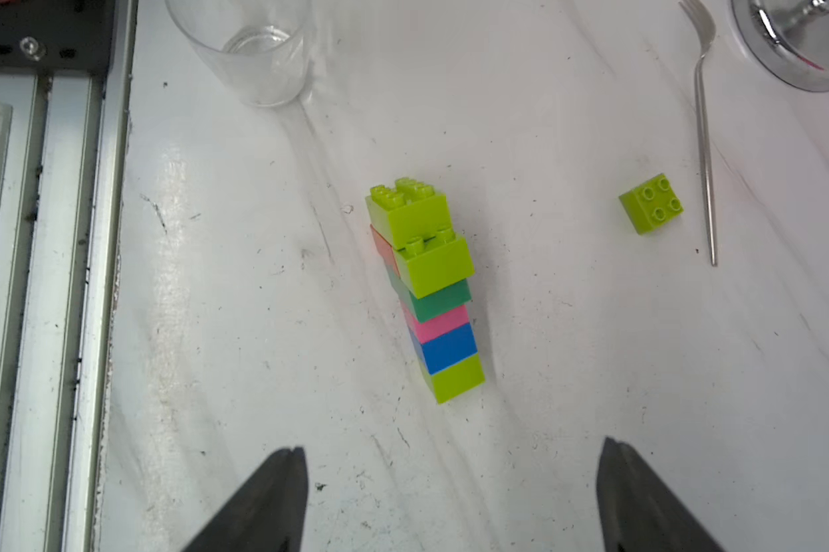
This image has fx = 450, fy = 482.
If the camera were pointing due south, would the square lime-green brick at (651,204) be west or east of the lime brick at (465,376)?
west
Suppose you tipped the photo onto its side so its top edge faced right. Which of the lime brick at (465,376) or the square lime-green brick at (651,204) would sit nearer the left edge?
the lime brick
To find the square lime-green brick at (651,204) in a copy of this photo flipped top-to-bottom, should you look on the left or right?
right
